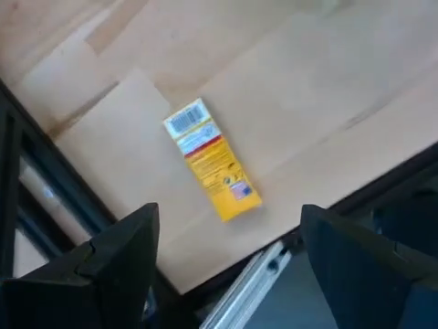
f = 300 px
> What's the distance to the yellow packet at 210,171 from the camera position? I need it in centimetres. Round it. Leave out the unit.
23
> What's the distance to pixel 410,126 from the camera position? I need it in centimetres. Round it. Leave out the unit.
23
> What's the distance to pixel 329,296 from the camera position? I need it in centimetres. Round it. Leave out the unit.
9
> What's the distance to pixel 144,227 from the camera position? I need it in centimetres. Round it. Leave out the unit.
8
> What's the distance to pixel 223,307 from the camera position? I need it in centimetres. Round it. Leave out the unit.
23
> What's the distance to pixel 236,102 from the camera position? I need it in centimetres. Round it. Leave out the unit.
23
